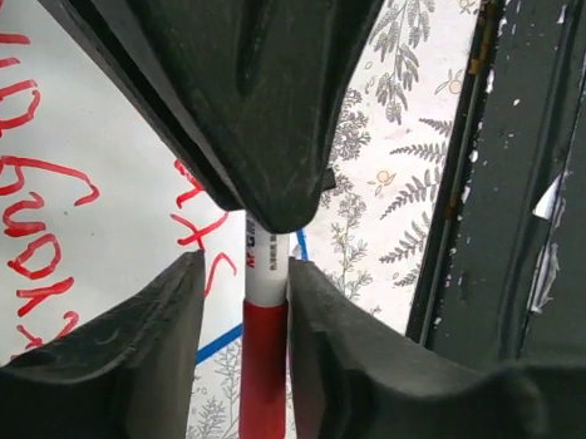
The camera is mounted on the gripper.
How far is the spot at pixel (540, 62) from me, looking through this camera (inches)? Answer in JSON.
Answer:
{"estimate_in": 13.9}
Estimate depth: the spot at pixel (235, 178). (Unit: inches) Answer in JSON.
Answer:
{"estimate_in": 4.0}
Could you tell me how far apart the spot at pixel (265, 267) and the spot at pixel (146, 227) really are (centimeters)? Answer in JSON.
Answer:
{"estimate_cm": 13.2}
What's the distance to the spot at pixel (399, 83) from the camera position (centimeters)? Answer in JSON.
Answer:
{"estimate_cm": 35.0}
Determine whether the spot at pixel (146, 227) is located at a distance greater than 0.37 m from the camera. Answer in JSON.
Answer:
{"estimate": false}
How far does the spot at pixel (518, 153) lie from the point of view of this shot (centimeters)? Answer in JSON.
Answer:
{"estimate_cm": 36.4}
